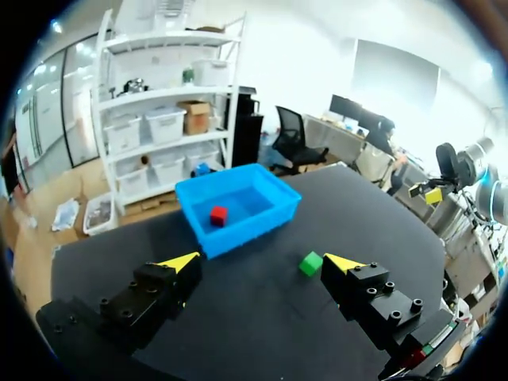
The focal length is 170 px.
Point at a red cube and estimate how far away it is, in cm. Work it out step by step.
Pixel: (219, 213)
Edges: (217, 225), (219, 206)
Size in the image = sqrt((219 - 217)^2 + (225 - 206)^2) = 19 px
Real size: about 4.0 cm
Depth = focal length * real size / size in the image = 170 * 4.0 / 19 = 35.8 cm
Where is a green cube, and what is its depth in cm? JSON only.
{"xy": [311, 263], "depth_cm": 27.2}
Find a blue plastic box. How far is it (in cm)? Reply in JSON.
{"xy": [259, 202], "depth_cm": 43.2}
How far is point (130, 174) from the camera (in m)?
1.005
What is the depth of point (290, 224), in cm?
38.7
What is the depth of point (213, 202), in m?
0.398
